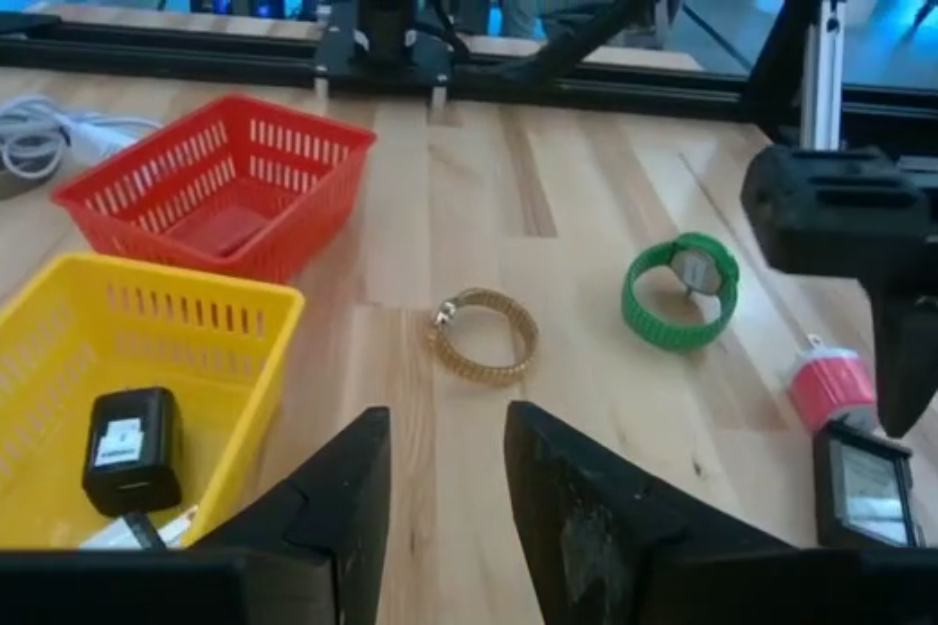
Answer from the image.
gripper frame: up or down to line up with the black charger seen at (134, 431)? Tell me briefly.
Move the gripper down.
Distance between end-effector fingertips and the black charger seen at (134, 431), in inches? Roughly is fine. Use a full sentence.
The black charger seen at (134, 431) is located 6 in from the end effector's fingertips.
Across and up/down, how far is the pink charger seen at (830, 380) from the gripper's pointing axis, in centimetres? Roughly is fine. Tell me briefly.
It's 20 cm right and 6 cm down.
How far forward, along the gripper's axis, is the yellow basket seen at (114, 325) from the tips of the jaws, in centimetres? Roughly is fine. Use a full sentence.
Projected onto the approach axis, the distance from the fingertips to the yellow basket seen at (114, 325) comes to 16 cm.
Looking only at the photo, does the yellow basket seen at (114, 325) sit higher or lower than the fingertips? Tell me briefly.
In the photo, the yellow basket seen at (114, 325) appears higher than the fingertips.
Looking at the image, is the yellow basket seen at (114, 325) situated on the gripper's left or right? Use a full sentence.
The yellow basket seen at (114, 325) lies to the gripper's left.
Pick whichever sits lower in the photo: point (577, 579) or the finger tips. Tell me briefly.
Point (577, 579) is lower in the photo.
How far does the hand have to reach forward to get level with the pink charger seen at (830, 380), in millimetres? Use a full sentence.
To be level with the pink charger seen at (830, 380), the gripper must still advance 159 mm.
